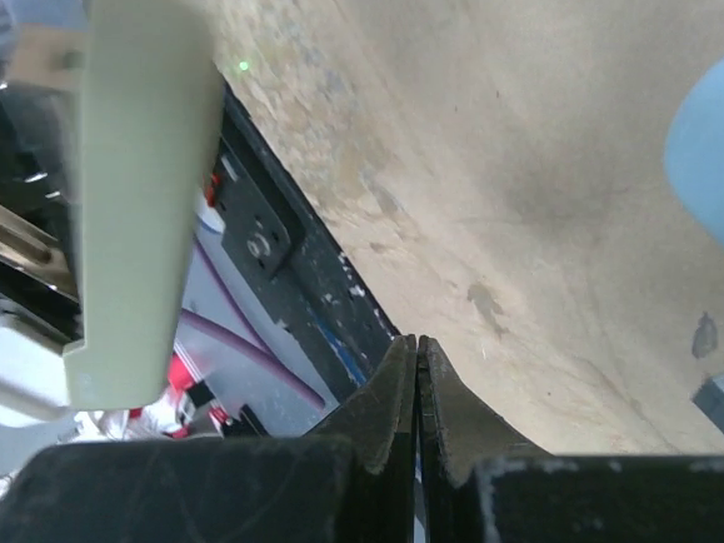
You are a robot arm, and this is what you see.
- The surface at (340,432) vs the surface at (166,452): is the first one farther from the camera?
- Yes
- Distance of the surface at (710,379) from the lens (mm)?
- 132 mm
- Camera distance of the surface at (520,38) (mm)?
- 132 mm
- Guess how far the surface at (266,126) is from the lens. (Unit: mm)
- 264 mm
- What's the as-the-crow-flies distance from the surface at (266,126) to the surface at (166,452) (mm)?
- 244 mm
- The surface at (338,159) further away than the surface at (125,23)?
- Yes
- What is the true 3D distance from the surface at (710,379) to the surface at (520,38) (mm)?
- 101 mm
